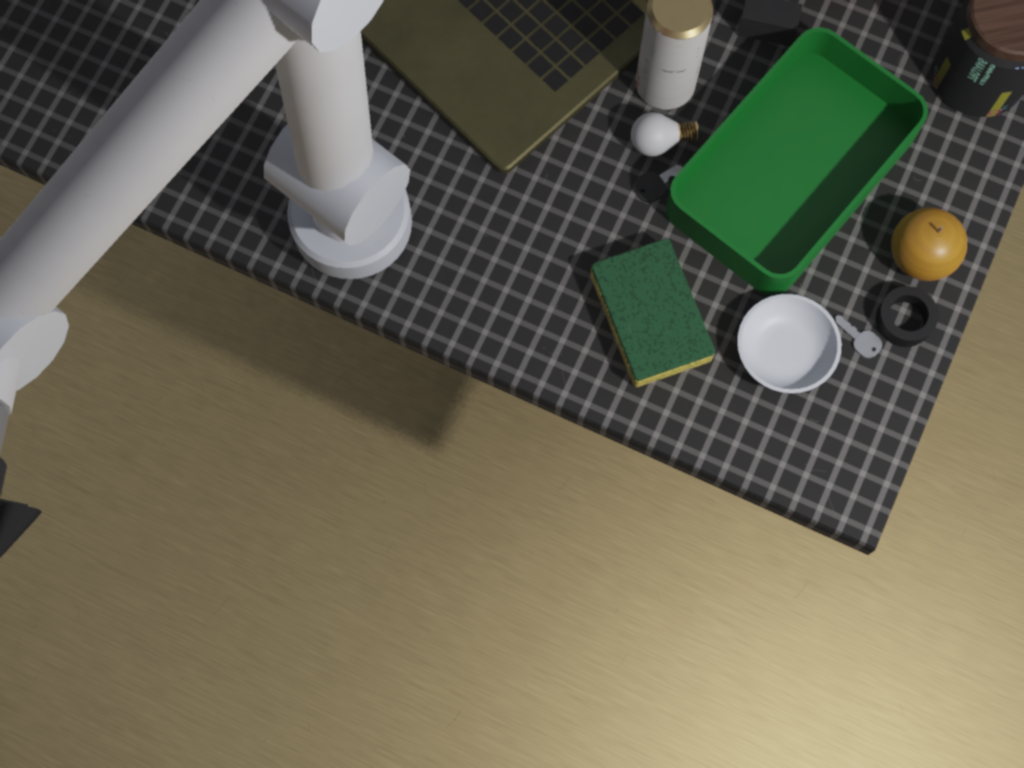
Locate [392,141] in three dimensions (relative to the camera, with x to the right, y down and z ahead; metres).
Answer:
(-0.105, -0.214, 1.282)

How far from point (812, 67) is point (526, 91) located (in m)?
0.256

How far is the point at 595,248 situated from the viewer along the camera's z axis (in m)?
1.253

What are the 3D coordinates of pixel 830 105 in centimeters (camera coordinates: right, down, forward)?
(28.1, -24.6, 128.4)

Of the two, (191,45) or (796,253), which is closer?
(191,45)

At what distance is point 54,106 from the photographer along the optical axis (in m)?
1.294

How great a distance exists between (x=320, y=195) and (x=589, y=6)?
340mm

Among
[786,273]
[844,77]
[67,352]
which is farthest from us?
[67,352]

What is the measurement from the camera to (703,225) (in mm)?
1213

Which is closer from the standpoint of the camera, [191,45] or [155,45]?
[191,45]

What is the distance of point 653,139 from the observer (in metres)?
1.244

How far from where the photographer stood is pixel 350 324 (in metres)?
2.120

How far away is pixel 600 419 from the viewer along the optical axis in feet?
3.978

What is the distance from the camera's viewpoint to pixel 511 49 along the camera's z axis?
129.2 centimetres

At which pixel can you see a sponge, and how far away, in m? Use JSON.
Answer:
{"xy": [652, 312], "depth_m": 1.211}

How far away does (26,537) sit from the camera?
2040mm

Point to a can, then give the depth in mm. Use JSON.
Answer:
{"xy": [672, 51], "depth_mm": 1182}

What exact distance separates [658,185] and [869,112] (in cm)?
20.0

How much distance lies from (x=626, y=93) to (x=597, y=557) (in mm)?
887
